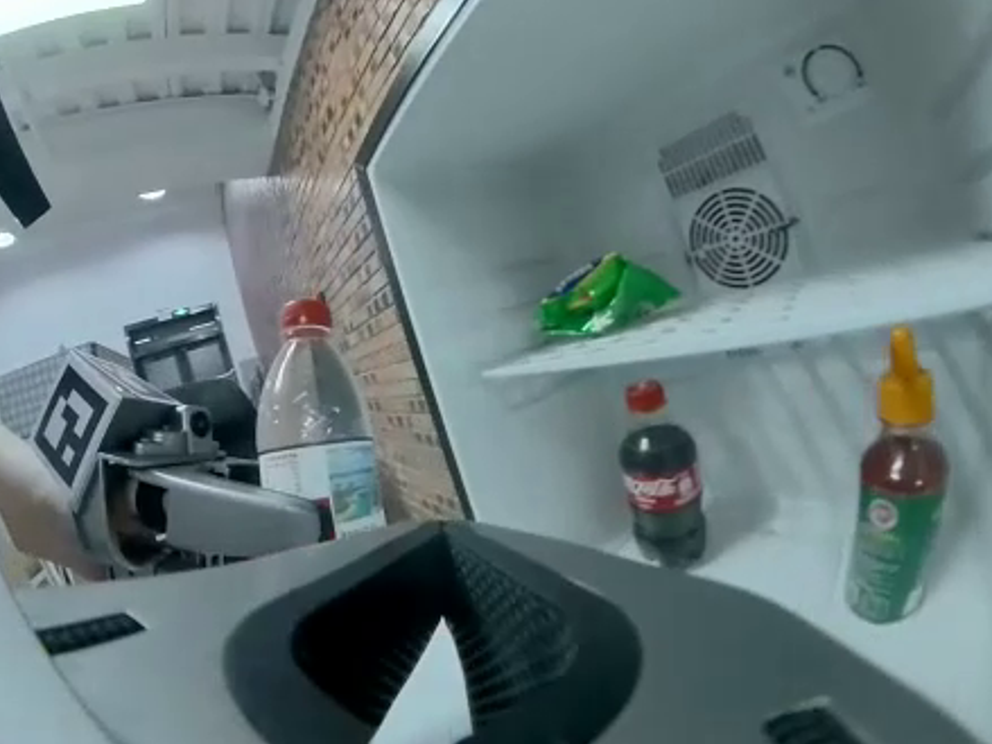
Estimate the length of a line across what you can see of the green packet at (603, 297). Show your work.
True size ≈ 10.2 cm
Edges: (541, 331), (653, 271)
Size in the image = √((653 - 541)² + (331 - 271)²) = 127 px
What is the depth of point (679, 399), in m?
0.299
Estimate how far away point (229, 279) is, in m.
4.524
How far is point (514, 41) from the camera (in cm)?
15.6
